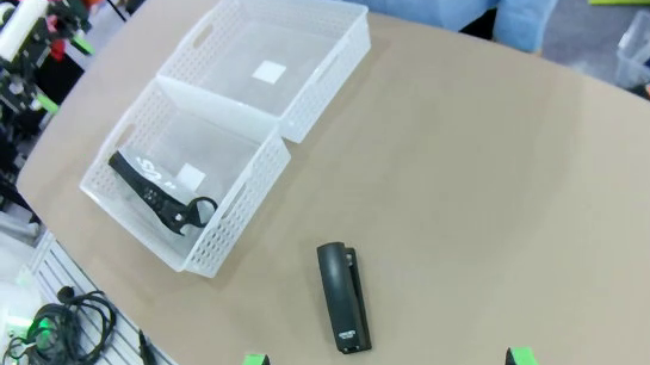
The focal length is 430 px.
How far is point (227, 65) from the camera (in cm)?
66.8
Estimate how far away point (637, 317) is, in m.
0.41
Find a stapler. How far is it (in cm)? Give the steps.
Pixel: (341, 298)
Edges: (334, 243), (353, 352)
Size in pixels = √((353 - 334)² + (352 - 243)²) = 111 px
Actual size ≈ 11.6 cm
Distance from the camera = focal length · actual size / size in pixels = 430 · 11.6 / 111 = 44.9 cm
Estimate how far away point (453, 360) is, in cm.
43.6
